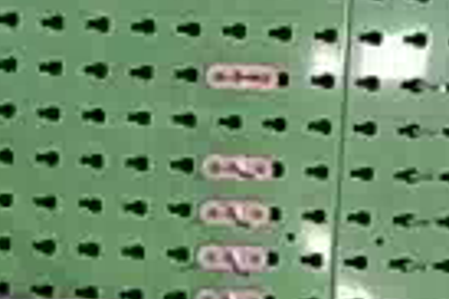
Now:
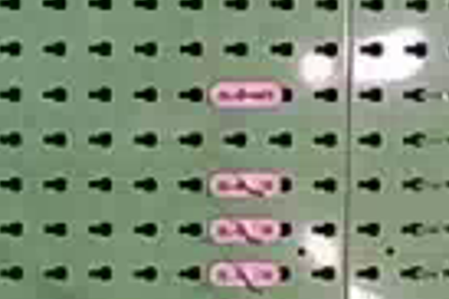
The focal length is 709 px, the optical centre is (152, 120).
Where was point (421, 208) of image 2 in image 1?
[412, 200]
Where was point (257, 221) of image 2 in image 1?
[247, 205]
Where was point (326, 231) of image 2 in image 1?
[316, 218]
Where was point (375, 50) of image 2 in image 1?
[374, 39]
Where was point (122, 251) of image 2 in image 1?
[112, 228]
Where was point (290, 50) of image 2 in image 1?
[288, 35]
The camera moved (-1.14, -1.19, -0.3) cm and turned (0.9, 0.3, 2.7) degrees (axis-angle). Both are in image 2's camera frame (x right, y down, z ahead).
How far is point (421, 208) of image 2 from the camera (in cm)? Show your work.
Same point in image 1: (412, 200)
Lens distortion: small
Without the rotation = (412, 200) rotated by (-0.9, -0.3, -2.7) degrees = (412, 199)
Parallax in x = 412 - 421 = -9 px, too small to triangulate
Estimated depth ≈ 78.5 cm
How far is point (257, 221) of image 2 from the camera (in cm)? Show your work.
Same point in image 1: (247, 205)
Lens distortion: small
Without the rotation = (247, 205) rotated by (-0.9, -0.3, -2.7) degrees = (248, 212)
Parallax in x = 248 - 257 = -9 px, too small to triangulate
Estimated depth ≈ 78.5 cm
